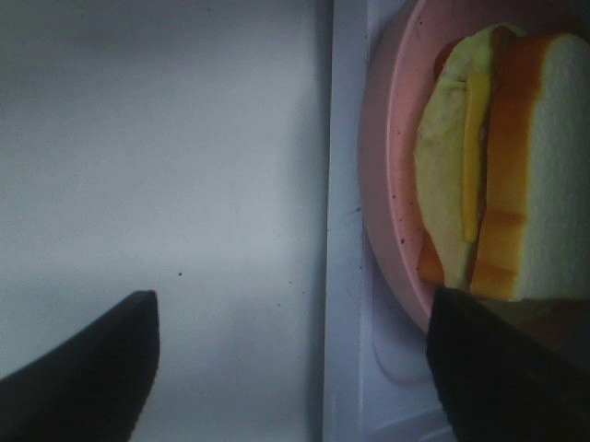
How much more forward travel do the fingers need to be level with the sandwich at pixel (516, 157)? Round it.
about 0.11 m
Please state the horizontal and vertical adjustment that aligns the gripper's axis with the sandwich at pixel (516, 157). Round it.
0.11 m to the right; 0.01 m up
